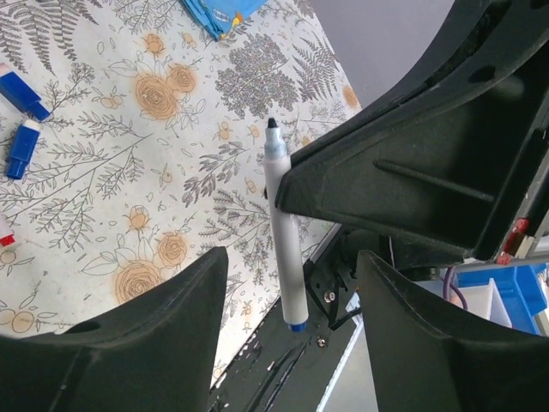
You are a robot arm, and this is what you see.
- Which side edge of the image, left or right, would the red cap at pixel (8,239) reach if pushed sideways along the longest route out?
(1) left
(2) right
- (2)
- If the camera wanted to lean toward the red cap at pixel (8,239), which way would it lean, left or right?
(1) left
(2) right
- (1)
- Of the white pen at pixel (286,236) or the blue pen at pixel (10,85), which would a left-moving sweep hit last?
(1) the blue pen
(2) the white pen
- (1)
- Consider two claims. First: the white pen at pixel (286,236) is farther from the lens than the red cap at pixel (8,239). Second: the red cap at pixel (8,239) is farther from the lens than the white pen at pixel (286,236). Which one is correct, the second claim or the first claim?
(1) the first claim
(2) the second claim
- (2)
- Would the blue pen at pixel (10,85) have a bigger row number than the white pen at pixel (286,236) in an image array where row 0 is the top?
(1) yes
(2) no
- (2)
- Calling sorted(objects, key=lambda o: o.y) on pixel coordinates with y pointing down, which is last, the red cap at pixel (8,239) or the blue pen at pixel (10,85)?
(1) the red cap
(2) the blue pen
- (1)
